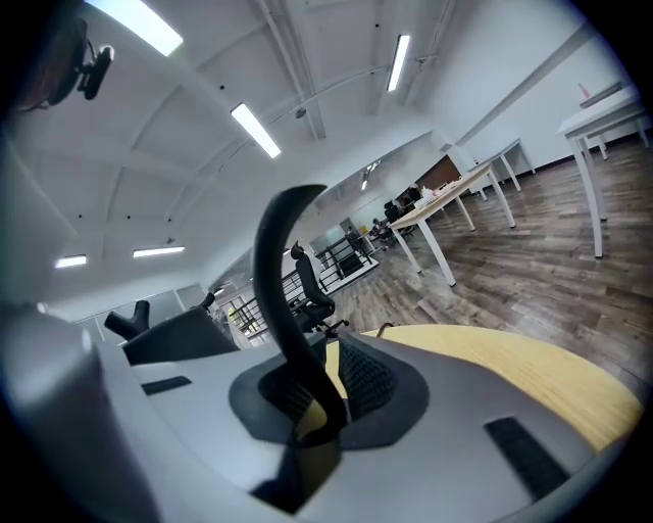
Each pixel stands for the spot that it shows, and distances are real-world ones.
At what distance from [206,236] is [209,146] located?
9.617 feet

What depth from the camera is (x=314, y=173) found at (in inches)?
140.71

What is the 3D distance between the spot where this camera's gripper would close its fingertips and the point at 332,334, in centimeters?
164.3

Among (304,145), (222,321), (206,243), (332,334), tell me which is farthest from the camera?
(206,243)

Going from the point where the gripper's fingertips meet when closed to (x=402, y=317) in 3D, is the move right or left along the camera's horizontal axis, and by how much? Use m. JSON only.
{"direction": "right", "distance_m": 0.751}

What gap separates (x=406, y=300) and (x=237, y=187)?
14.909 ft

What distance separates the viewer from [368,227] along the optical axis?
5117 mm

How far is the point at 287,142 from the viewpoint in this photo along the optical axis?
3.108m

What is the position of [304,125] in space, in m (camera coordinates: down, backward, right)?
(-3.048, -2.847, -0.495)

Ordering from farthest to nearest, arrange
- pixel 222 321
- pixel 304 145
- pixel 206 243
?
pixel 206 243 → pixel 304 145 → pixel 222 321

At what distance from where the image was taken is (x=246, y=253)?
13.537 feet

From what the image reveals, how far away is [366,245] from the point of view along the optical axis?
16.563 feet

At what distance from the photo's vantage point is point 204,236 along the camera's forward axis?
13.715ft

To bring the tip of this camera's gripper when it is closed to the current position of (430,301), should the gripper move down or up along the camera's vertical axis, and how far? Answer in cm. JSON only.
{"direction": "down", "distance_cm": 36.0}

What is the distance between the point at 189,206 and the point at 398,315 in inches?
193.08

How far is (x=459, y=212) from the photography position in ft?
9.873

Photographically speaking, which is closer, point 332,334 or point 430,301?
point 430,301

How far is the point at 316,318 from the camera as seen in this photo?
1.429 meters

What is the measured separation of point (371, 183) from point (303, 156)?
2581mm

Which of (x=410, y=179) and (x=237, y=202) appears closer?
(x=237, y=202)

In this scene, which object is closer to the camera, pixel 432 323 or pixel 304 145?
pixel 432 323

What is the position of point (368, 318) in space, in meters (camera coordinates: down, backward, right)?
(0.707, -1.736, 0.507)

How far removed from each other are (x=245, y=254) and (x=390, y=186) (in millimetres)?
5189

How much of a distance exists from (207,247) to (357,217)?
507.6cm

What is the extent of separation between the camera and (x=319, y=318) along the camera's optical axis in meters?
1.453

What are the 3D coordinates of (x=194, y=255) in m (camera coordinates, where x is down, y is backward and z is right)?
(-0.100, -4.233, -4.409)

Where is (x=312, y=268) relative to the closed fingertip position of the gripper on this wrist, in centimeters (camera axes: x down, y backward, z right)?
(4.3, -148.1, -13.4)
